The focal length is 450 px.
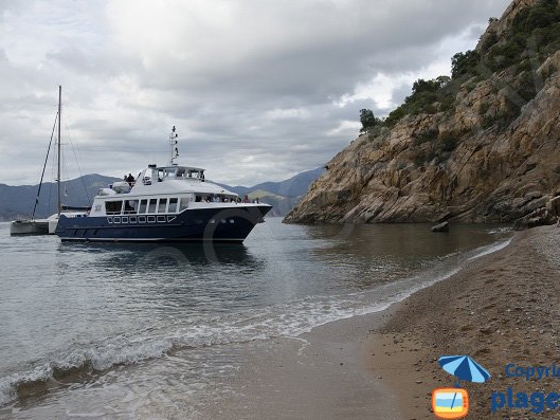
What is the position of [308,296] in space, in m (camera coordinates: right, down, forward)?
(1.09, 3.31, 17.11)

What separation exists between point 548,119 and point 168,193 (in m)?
51.6

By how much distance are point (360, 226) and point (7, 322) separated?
57344mm

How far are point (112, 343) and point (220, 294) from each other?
691 cm

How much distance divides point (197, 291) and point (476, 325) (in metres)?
12.4

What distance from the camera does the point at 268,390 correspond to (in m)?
7.78

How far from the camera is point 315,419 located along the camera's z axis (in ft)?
21.3

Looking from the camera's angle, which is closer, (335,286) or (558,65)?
(335,286)

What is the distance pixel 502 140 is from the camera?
2589 inches

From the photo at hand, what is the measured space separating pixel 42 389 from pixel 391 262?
20278 mm

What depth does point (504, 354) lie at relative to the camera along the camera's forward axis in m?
7.69

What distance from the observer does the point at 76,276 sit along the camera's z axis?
2499cm

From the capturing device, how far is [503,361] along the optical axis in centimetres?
744

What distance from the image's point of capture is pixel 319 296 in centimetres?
1701

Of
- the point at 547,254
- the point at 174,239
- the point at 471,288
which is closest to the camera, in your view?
the point at 471,288

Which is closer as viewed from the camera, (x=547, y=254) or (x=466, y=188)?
(x=547, y=254)

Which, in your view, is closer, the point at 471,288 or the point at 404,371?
the point at 404,371

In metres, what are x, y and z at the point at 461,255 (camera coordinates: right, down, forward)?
(11.01, 2.77, 27.20)

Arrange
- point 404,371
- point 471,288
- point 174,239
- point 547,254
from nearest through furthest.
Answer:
point 404,371 < point 471,288 < point 547,254 < point 174,239

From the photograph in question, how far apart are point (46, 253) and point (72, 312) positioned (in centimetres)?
2831

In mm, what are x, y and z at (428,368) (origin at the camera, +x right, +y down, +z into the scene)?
(2646, 2835, 7990)

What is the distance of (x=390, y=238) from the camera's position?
42648 mm

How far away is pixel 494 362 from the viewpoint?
7.49 m
